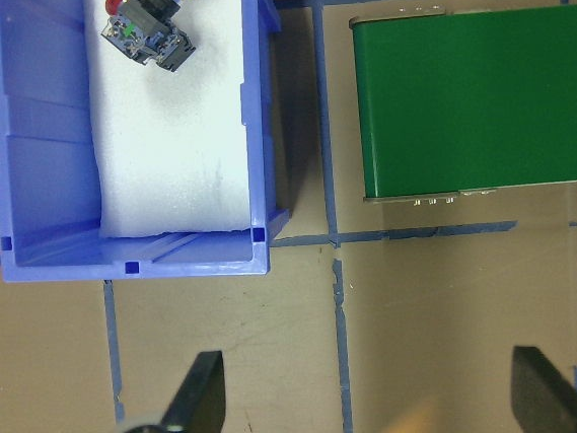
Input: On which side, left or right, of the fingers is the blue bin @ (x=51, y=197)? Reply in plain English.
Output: To line up with the blue bin @ (x=51, y=197), the gripper must shift left.
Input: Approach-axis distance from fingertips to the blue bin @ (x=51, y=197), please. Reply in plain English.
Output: Looking down the gripper's axis, the fingertips are behind the blue bin @ (x=51, y=197) by 23.6 cm.
